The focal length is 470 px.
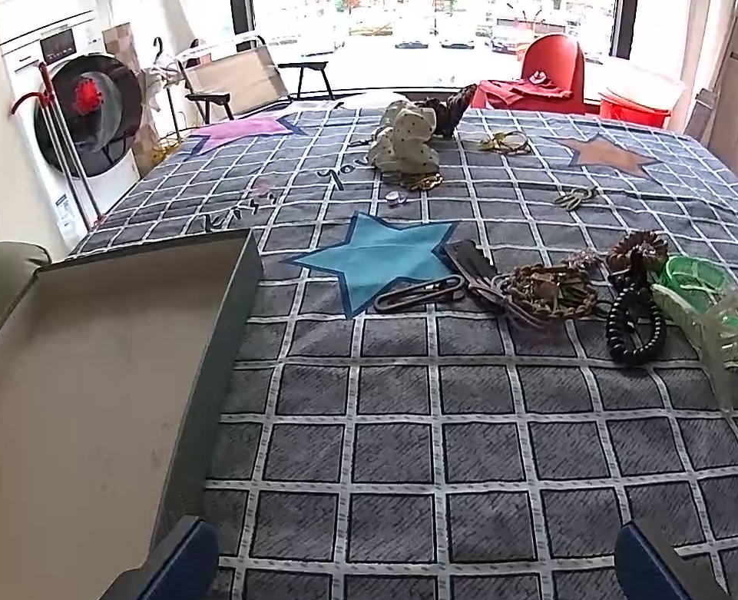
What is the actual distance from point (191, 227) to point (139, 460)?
248mm

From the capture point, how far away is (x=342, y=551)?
178mm

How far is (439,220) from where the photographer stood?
379 millimetres

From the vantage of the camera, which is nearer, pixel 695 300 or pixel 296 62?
pixel 695 300

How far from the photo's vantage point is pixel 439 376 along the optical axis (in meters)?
0.250

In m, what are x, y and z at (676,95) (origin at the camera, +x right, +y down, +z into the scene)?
(1.277, -0.959, 1.610)

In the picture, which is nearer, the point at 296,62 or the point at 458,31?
the point at 296,62

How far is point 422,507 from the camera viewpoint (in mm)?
191

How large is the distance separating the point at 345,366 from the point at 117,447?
13.7 centimetres

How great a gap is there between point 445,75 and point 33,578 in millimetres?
2350

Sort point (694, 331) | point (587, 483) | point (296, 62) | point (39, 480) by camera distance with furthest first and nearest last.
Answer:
point (296, 62), point (694, 331), point (39, 480), point (587, 483)

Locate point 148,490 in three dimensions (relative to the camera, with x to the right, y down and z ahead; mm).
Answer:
(-112, 89, 204)

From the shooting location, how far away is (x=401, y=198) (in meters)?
0.414

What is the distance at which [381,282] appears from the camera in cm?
31.8

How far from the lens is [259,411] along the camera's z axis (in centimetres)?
24.2

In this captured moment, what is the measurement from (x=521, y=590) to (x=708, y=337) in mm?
188

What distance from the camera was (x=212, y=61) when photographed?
1608 millimetres

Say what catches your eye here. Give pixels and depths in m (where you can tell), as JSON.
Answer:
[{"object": "dark hair clip", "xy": [451, 113], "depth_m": 0.510}, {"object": "dotted scrunchie", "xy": [404, 138], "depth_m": 0.437}, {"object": "green bangle", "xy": [693, 277]}, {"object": "brown braided bracelet", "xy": [551, 292]}, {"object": "black coil hair tie", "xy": [635, 323]}, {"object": "empty shallow box", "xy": [54, 442], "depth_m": 0.230}]
